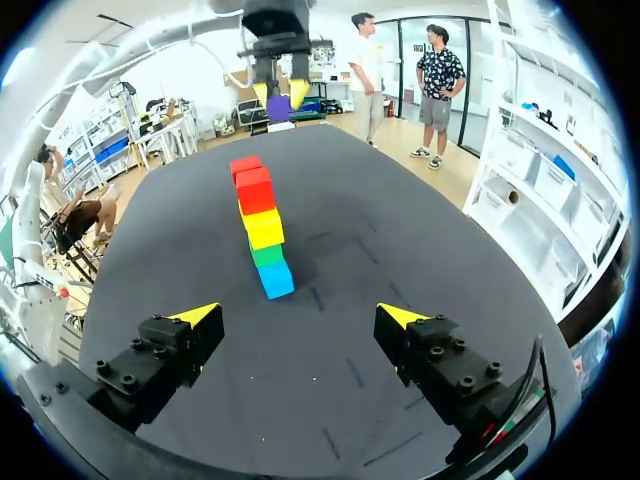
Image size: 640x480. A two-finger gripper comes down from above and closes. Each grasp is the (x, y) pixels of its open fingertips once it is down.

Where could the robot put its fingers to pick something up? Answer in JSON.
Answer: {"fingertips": [[229, 212], [285, 196]]}

